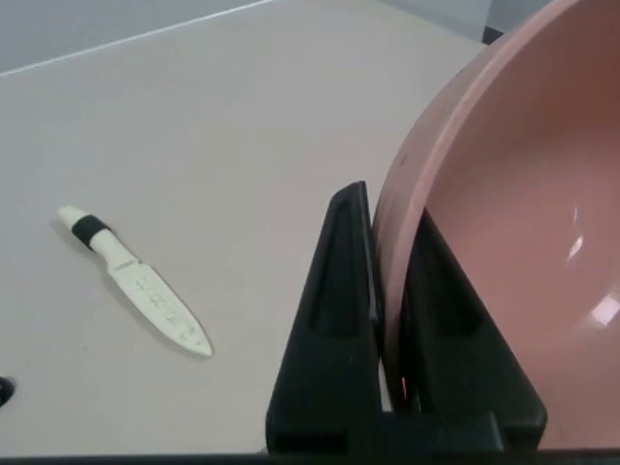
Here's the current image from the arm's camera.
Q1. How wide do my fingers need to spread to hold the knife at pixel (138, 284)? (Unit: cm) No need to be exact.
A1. 3

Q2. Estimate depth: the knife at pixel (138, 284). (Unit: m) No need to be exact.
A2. 0.34

